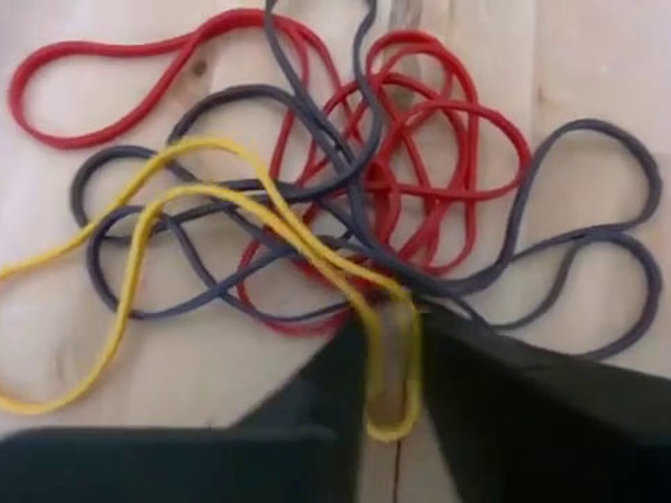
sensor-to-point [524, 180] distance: 11.7 centimetres.
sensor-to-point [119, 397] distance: 10.5 centimetres.
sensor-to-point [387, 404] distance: 10.5 centimetres.
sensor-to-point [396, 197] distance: 11.2 centimetres.
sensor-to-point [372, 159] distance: 11.1 centimetres.
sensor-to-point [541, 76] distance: 12.7 centimetres.
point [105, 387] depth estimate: 10.5 centimetres.
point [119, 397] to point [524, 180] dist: 11.3 centimetres.
